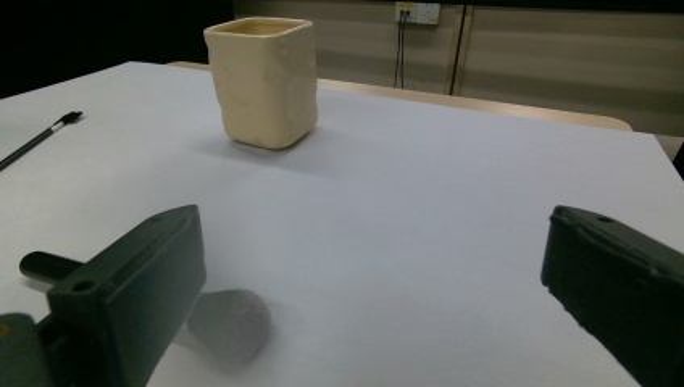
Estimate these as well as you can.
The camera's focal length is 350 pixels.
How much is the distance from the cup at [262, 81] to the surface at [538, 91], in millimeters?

1409 millimeters.

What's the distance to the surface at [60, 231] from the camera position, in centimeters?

25.5 centimeters.

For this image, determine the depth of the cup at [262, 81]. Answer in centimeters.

30.3 centimeters.

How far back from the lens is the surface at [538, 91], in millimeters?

1384 millimeters.

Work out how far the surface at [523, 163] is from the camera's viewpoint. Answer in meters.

0.323 meters.

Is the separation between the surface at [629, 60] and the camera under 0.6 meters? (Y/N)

N.

